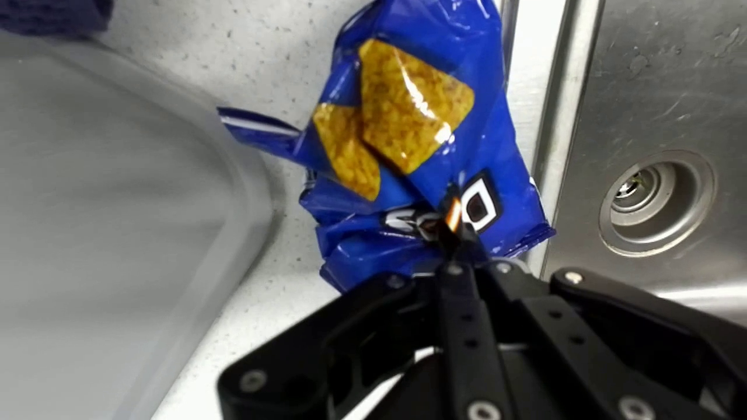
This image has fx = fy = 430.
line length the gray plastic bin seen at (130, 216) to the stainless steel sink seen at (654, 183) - 46.9 cm
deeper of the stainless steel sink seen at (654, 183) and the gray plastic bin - the stainless steel sink
